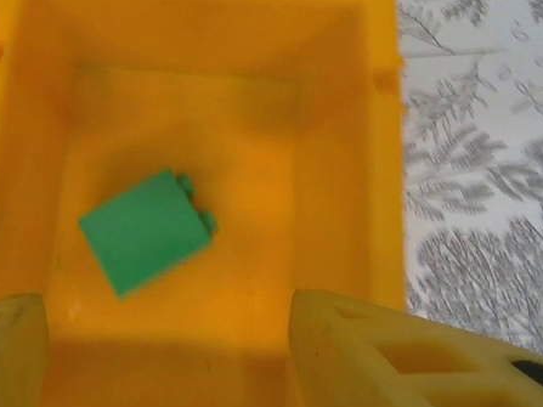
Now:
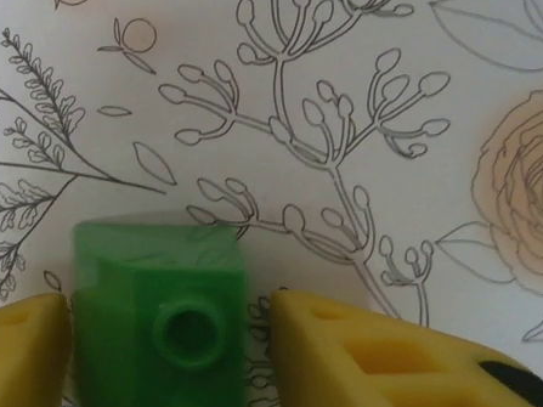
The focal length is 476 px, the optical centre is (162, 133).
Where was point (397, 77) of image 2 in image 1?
out of view
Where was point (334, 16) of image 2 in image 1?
out of view
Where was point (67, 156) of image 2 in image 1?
out of view
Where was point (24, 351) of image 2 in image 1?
on the gripper
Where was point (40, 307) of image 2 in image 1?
on the gripper
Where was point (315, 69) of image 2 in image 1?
out of view
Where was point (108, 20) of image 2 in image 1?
out of view
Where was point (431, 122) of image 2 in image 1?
out of view
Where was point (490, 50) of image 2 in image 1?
out of view
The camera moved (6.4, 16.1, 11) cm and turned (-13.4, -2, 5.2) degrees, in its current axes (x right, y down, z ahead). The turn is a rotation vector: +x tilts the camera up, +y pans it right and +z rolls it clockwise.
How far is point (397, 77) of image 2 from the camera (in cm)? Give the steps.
Match in image 1: out of view, so can't triangulate
Depth ≈ 9.2 cm
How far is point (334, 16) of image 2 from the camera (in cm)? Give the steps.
Match in image 1: out of view, so can't triangulate
Depth ≈ 9.2 cm
